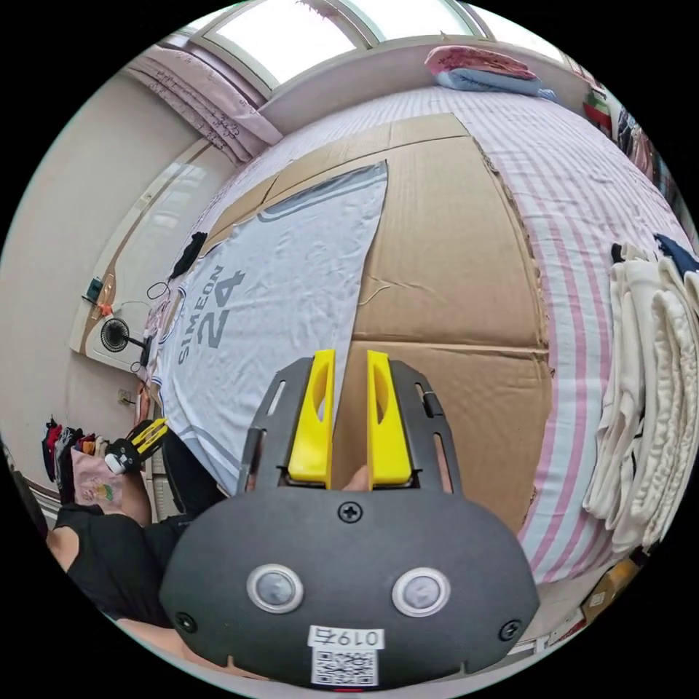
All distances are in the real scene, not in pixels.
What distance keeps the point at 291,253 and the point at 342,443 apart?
0.372 meters

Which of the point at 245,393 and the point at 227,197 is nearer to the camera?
the point at 245,393

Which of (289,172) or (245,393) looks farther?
(289,172)

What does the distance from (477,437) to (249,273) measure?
557 mm

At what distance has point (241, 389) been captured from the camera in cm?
34.4

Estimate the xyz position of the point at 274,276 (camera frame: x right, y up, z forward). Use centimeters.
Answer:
(-15.5, 16.2, 39.3)

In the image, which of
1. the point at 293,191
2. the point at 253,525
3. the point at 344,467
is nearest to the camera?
the point at 253,525

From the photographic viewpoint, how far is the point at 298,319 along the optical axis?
31.9 centimetres

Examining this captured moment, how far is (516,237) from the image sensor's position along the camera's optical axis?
7.30 inches

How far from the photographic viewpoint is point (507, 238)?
7.55 inches

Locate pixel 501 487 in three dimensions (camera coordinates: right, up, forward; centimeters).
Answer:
(15.0, -13.2, 14.2)

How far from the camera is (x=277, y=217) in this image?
0.503m

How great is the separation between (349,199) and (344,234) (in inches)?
4.55

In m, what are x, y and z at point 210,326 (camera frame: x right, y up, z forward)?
(-0.386, 0.076, 0.488)

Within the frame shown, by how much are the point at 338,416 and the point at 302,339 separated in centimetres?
12.7

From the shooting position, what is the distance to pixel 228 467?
1.037 ft

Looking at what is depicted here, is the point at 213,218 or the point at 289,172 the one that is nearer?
the point at 289,172

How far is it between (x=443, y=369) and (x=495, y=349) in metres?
0.059

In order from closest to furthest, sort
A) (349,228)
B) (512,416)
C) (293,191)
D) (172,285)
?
(512,416) < (349,228) < (293,191) < (172,285)

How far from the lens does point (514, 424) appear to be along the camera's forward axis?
0.503ft

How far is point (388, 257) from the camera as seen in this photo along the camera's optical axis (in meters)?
0.272

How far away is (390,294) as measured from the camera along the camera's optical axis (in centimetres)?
25.3

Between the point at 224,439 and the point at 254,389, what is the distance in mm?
139
